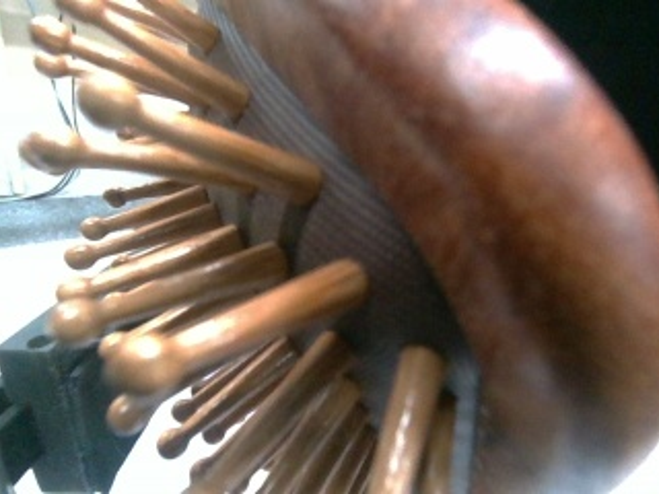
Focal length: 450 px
Where along the depth axis is the surface at (x=11, y=138), counting from the camera? No need to be exact. Answer: 1.3 m
Depth of the surface at (x=13, y=237) minus depth of the surface at (x=3, y=293)? No need to be exact. Answer: 1.0 m
how far away is the surface at (x=54, y=93) from the camera in this shot
No need to be exact. Answer: 1.2 m
How far back from the lens is the surface at (x=5, y=97)? No need to be exact. Answer: 1.2 m
Who is nearer to the camera, the surface at (x=83, y=188) or the surface at (x=657, y=470)? Answer: the surface at (x=657, y=470)
What is the true 3D distance from the surface at (x=657, y=470) to the surface at (x=5, y=97)? No need to be exact. Answer: 1.5 m
